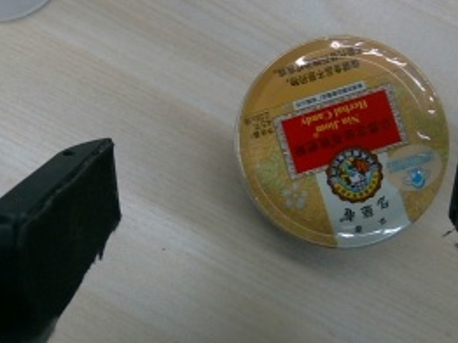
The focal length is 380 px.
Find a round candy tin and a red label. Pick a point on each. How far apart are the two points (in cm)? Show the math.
Round candy tin: pixel (343, 144), depth ~ 12.4 cm
Red label: pixel (355, 123), depth ~ 12.4 cm
Difference in the image plane ~ 0.8 cm
Depth difference = 12.4 - 12.4 = 0.0 cm
Distance = sqrt(difference in the image plane**2 + depth difference**2) = sqrt(0.8**2 + 0.0**2) = 0.8 cm
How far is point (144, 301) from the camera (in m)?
0.143
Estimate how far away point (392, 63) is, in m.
0.126
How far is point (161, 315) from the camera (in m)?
0.143
